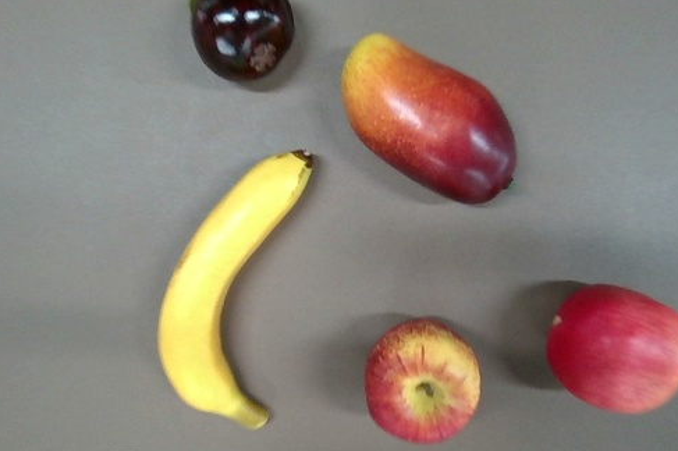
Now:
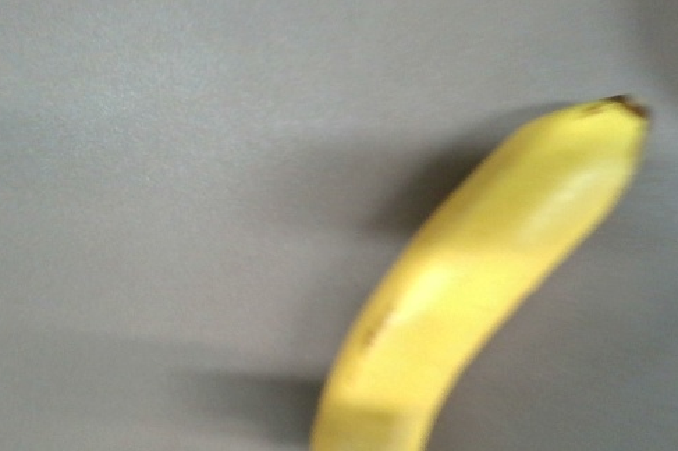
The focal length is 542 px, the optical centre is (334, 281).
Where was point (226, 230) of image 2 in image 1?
[120, 217]
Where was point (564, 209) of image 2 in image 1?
[268, 200]
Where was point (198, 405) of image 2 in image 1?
[105, 317]
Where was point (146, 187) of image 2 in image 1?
[78, 194]
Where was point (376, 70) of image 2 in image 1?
[195, 136]
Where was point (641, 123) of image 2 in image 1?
[307, 162]
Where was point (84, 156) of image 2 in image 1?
[45, 178]
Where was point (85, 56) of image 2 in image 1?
[47, 127]
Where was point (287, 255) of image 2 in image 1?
[153, 231]
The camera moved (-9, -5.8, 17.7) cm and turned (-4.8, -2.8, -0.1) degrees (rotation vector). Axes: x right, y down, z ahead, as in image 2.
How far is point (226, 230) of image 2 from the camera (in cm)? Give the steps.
In image 1: (120, 217)
Lens distortion: small
Corrected for the turn = (120, 217) rotated by (4.8, 2.8, 0.1) degrees = (148, 172)
Parallax in x = 148 − 226 = -78 px
Pixels from centre = 148 − 334 = -186 px
Depth = (focal length × move right − pixels from centre × move ahead) / parallax = (542 × (-9) − (-186) × 17.7) / (-78) = (-4878 − (-3292.2)) / (-78) = -1585.8 / (-78) = 20.3 cm
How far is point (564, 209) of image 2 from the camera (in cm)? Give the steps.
In image 1: (268, 200)
Lens distortion: small
Corrected for the turn = (268, 200) rotated by (4.8, 2.8, 0.1) degrees = (294, 153)
Parallax in x = 294 − 564 = -270 px
Pixels from centre = 294 − 334 = -40 px
Depth = (focal length × move right − pixels from centre × move ahead) / parallax = (542 × (-9) − (-40) × 17.7) / (-270) = (-4878 − (-708)) / (-270) = -4170 / (-270) = 15.4 cm
